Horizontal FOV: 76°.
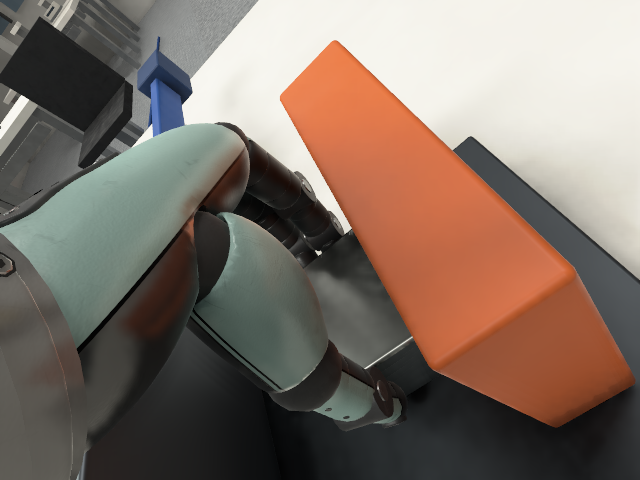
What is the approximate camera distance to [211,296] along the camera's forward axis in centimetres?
8.7

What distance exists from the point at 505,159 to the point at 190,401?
207 millimetres

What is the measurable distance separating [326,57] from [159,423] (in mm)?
154

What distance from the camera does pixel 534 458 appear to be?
0.450ft

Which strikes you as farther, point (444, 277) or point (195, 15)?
point (195, 15)

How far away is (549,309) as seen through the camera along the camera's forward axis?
7.1 cm

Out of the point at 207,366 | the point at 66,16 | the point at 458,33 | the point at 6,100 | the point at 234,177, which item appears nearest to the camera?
the point at 234,177

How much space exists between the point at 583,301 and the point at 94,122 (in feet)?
8.856

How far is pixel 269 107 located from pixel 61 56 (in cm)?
224.6

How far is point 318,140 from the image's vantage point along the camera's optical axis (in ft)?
0.414

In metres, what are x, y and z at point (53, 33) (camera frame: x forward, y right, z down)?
(2.035, -1.322, -1.024)

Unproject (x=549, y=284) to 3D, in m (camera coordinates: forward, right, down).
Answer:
(0.067, 0.038, 0.007)

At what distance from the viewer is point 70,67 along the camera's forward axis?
7.064 ft

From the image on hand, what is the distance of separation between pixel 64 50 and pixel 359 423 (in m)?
2.577

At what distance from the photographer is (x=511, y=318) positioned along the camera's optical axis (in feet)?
0.228

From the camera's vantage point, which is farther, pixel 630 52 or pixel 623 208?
pixel 630 52

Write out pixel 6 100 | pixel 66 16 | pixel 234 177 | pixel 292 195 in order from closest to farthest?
pixel 234 177
pixel 292 195
pixel 66 16
pixel 6 100

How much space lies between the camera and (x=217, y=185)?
101 mm

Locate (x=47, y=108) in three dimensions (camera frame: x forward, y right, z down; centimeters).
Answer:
(224.8, -149.3, -72.0)

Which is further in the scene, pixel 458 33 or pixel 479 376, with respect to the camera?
pixel 458 33

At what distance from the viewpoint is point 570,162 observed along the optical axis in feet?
0.684

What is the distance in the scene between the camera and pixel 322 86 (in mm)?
138

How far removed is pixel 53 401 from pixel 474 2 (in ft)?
1.166
